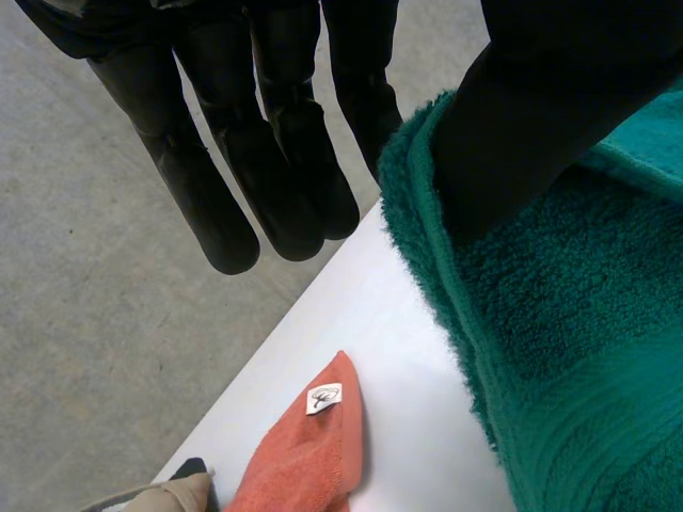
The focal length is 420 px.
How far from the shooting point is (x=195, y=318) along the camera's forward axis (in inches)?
25.28

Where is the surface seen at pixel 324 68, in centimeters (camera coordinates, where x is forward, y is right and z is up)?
(74.2, -3.1, 33.9)

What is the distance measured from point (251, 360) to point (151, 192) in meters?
0.30

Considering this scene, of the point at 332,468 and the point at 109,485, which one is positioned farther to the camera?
the point at 109,485

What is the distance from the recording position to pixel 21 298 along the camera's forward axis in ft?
1.78

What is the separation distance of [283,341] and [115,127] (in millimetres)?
393

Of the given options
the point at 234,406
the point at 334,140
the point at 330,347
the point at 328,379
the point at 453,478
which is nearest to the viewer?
the point at 453,478

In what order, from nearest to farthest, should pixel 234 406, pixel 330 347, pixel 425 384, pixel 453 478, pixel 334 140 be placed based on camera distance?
pixel 453 478, pixel 425 384, pixel 330 347, pixel 234 406, pixel 334 140

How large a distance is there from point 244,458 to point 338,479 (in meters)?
0.21

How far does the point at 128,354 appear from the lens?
600 millimetres

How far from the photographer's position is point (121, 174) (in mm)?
598

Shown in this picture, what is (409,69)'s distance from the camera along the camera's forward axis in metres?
0.83

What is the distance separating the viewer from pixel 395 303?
0.46 metres

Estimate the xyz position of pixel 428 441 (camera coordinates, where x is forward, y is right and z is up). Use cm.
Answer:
(29.4, 6.1, -12.8)

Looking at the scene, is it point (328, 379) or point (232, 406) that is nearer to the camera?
point (328, 379)

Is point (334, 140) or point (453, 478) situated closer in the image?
point (453, 478)

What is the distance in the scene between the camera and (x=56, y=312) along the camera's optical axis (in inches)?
22.07

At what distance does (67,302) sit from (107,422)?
17.9 cm

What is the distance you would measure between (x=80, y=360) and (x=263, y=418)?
28.3 centimetres

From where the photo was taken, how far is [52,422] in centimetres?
55.8

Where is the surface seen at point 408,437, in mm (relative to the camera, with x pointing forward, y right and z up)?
(309, 49, -132)

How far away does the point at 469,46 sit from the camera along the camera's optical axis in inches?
35.30

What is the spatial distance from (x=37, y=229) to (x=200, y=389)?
318 mm
